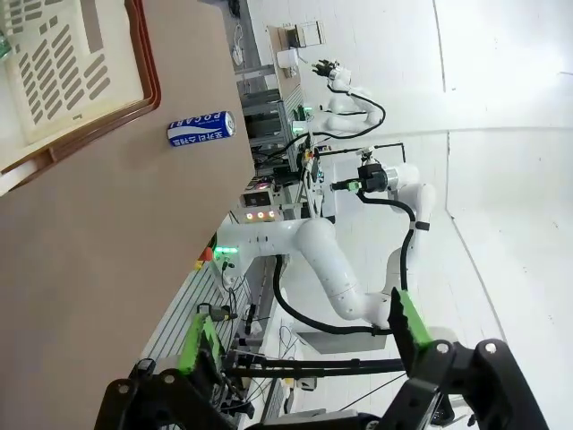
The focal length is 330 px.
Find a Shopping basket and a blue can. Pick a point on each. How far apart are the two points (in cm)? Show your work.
Shopping basket: pixel (148, 81), depth ≈ 23.9 cm
Blue can: pixel (200, 128), depth ≈ 59.1 cm
Difference in the image plane ≈ 7.5 cm
Depth difference = 59.1 - 23.9 = 35.2 cm
Distance = √(difference in the image plane² + depth difference²) = √(7.5² + 35.2²) = 36.0 cm
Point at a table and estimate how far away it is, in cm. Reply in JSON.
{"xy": [107, 269], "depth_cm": 43.1}
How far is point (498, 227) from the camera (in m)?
3.587
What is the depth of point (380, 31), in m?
3.121
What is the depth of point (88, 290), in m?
0.387
